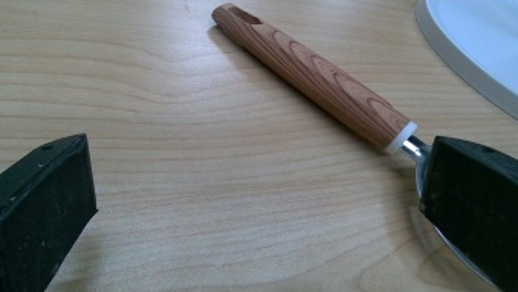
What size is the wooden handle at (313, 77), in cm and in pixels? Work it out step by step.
Physical size ≈ 12.1 cm
Edges: (216, 9), (404, 140)
Size in pixels = √((404 - 216)² + (140 - 9)²) = 229 px
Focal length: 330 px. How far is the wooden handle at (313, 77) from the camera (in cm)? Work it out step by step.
Distance = focal length · physical size / size in pixels = 330 · 12.1 / 229 = 17.4 cm
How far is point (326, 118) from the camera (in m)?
0.17
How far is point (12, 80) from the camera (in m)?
0.14
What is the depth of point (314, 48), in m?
0.20
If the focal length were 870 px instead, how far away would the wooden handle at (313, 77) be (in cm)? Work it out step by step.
Distance = focal length · physical size / size in pixels = 870 · 12.1 / 229 = 46.0 cm
